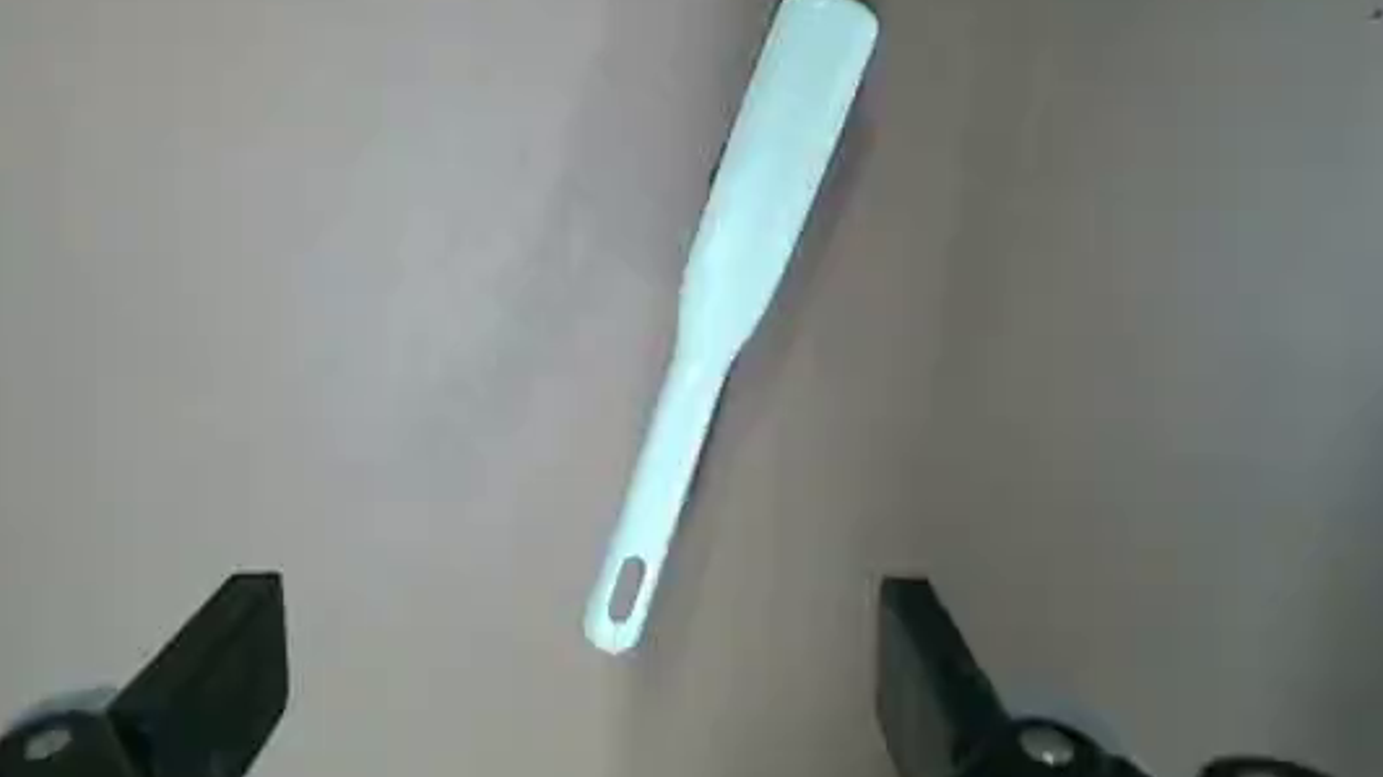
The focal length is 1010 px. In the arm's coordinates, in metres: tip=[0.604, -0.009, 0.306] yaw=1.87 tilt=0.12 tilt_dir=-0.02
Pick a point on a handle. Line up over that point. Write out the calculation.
Handle: at (685, 406)
Spot straight below the gripper: (660, 215)
Gap right in the picture ≈ 0.011 m
Gap up in the picture ≈ -0.070 m
Picture right, in the arm's axes = (cos(yaw), sin(yaw)) = (cos(1.87), sin(1.87)) = (-0.295, 0.956)
Picture up, in the arm's axes = (-sin(yaw), cos(yaw)) = (-0.956, -0.295)
Move = gap right × picture right + gap up × picture up = 0.011 × (-0.295, 0.956) + (-0.070) × (-0.956, -0.295) = (0.064, 0.031) m
Target = tip + move = (0.604, -0.009) + (0.064, 0.031) = (0.668, 0.022) m
Length of the move = √(0.064² + 0.031²) = 0.071 m
Lined up already (within 0.02 m)? 0.071 ≥ 0.02, so no
